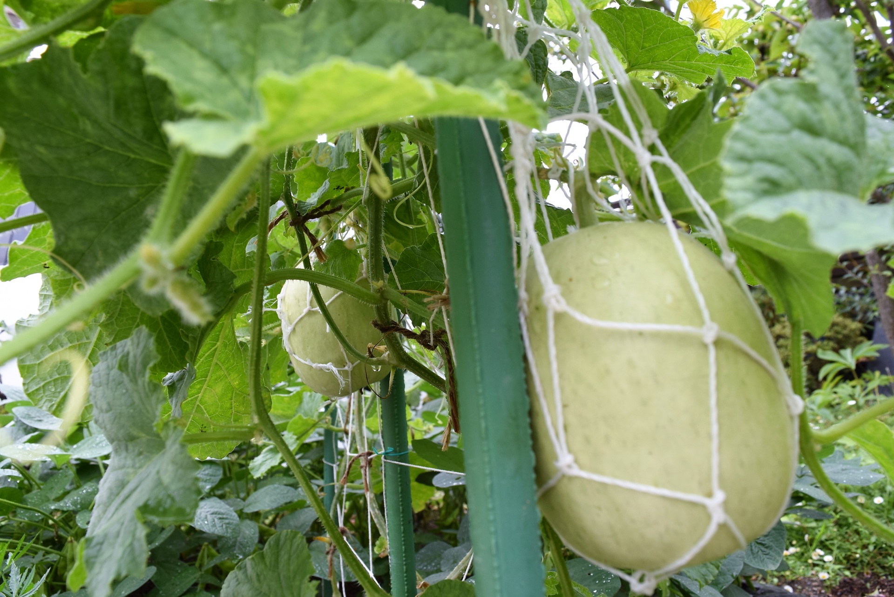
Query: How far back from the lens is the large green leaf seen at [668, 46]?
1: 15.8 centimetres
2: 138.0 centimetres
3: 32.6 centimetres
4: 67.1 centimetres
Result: 4
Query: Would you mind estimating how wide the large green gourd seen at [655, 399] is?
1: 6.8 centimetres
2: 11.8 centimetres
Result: 2
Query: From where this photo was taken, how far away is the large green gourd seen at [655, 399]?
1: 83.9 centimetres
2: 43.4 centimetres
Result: 2
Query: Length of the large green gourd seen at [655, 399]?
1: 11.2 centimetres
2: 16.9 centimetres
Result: 2
